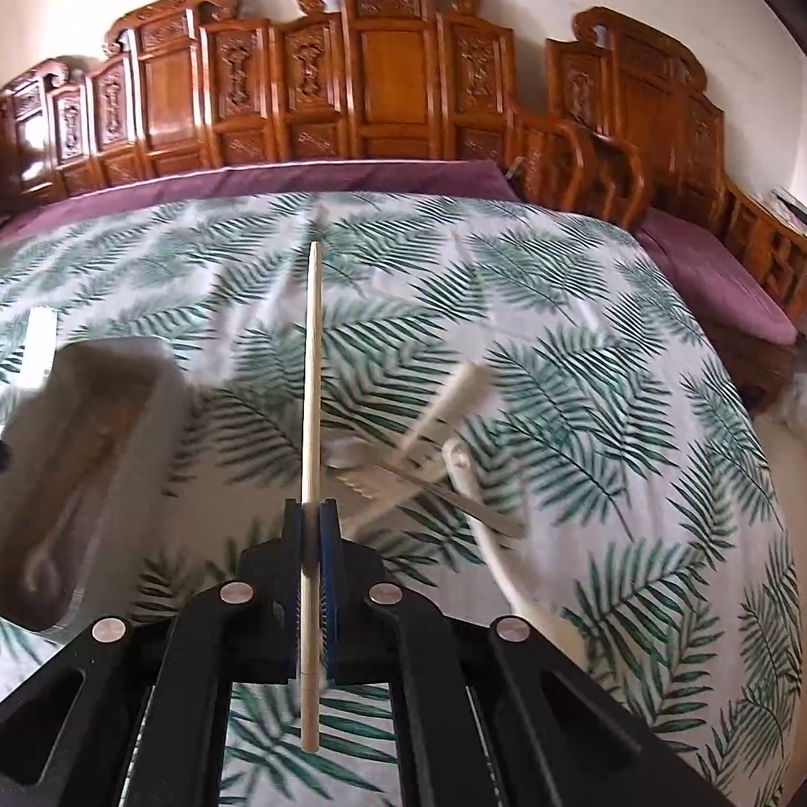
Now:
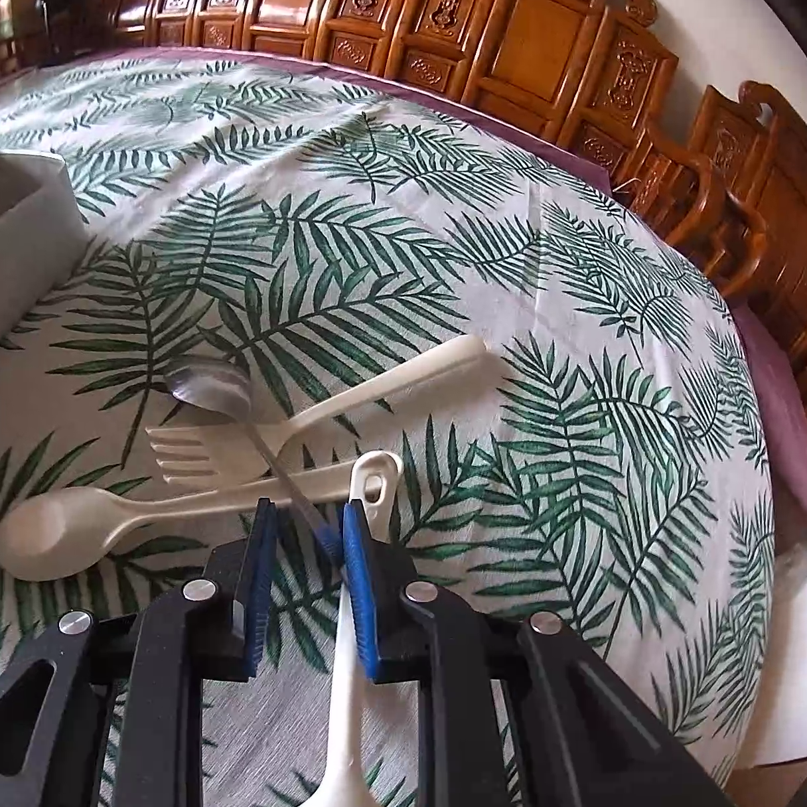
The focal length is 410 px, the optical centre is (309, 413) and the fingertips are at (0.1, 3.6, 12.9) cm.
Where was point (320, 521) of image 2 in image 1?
[441, 490]
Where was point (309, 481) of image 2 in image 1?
[424, 474]
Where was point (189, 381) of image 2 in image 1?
[331, 451]
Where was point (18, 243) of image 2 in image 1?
[165, 407]
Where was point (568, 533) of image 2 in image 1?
[568, 443]
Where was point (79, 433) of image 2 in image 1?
[276, 508]
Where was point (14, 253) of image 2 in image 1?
[164, 414]
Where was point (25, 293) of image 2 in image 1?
[173, 440]
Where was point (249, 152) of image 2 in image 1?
[257, 288]
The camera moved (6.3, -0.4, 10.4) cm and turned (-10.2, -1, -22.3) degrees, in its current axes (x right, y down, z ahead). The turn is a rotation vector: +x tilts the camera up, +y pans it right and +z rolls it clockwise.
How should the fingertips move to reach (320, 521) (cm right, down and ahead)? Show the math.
In image 1: (441, 490)
Lens distortion: too large to triangulate
Estimated depth: about 13.0 cm
Right of the camera = (x - centre x) * depth / focal length = (320 - 309) * 13.0 / 410 = 0.3 cm
Down from the camera = (y - centre y) * depth / focal length = (521 - 413) * 13.0 / 410 = 3.4 cm
From the fingertips = (right, down, depth) - fingertips = (0.3, 3.4, 13.0) - (0.1, 3.6, 12.9) = (0.2, -0.2, 0.1) cm
Between the fingers? yes
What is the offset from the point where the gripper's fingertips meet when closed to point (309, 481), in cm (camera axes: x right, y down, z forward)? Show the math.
In image 1: (424, 474)
Lens distortion: small
With the camera's turn undone = (424, 474) rotated by (10.2, 1, 22.3) degrees = (412, 442)
Disparity in x = 412 - 309 = 103 px
Pixels from centre = 412 - 309 = 103 px
Depth = (focal length * move right - pixels from centre * move ahead) / disparity = (410 * 6.3 - 103 * 10.4) / 103 = (2583 - 1071.2) / 103 = 1511.8 / 103 = 14.7 cm
Right of the camera = (x - centre x) * depth / focal length = (309 - 309) * 14.7 / 410 = 0.0 cm
Down from the camera = (y - centre y) * depth / focal length = (481 - 413) * 14.7 / 410 = 2.4 cm
From the fingertips = (right, down, depth) - fingertips = (0.0, 2.4, 14.7) - (0.1, 3.6, 12.9) = (-0.1, -1.2, 1.8) cm
Between the fingers? no
